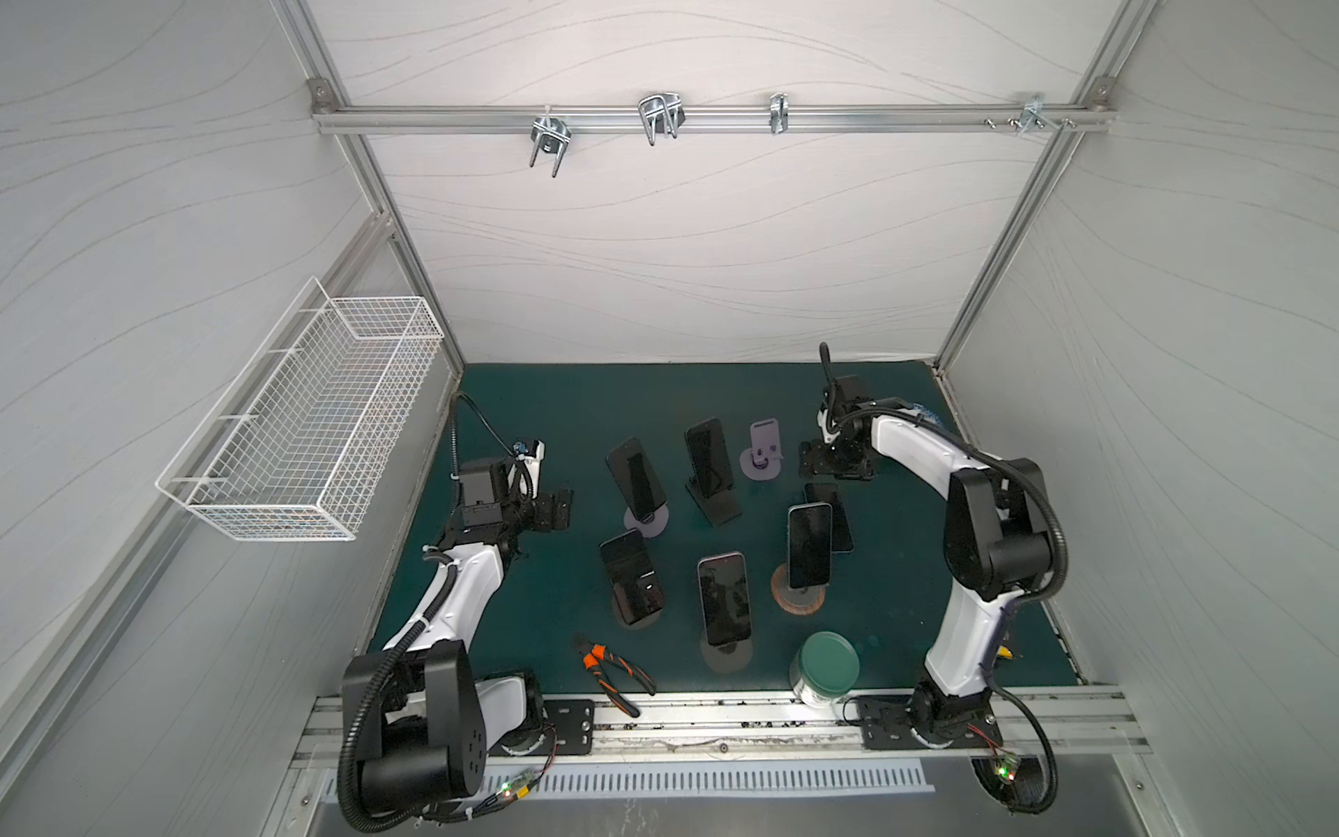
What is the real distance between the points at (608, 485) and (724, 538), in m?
0.25
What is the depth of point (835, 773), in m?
0.72
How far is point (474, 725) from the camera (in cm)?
44.3
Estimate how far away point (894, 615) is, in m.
0.88
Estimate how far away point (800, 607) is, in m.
0.86
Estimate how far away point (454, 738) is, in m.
0.41
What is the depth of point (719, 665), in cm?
81.1
